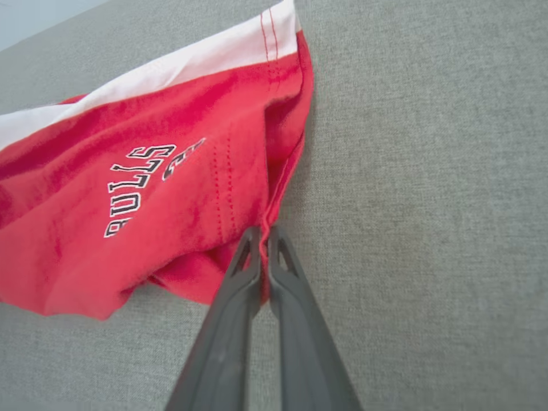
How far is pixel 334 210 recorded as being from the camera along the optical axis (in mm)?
132

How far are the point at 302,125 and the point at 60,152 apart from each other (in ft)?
0.475

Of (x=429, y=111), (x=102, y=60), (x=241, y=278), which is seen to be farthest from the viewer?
(x=102, y=60)

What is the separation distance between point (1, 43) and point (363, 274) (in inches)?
35.40

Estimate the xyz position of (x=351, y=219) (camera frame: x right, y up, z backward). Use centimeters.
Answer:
(3.5, -0.6, -12.8)

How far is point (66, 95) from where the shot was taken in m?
0.240

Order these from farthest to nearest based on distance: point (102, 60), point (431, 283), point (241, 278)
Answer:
point (102, 60) → point (431, 283) → point (241, 278)

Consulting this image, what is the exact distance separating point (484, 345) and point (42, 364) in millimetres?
232

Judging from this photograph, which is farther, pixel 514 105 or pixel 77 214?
pixel 77 214

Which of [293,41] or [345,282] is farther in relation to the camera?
[293,41]

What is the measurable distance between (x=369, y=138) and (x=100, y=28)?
308mm

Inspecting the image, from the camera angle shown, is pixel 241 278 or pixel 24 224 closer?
pixel 241 278

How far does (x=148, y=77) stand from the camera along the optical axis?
153 mm

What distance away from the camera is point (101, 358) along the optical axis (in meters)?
0.151

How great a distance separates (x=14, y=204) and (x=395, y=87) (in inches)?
8.87

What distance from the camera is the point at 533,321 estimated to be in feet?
0.324

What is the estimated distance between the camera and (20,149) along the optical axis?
161 millimetres

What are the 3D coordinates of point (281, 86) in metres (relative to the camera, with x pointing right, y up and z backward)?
(0.004, 0.062, -0.144)

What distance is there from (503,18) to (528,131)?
6.9 centimetres

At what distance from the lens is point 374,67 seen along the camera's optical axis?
14.9 centimetres

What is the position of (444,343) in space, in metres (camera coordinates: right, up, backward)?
(0.065, -0.053, -0.105)

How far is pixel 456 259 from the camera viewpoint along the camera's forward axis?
112 millimetres

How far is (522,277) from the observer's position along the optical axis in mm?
103
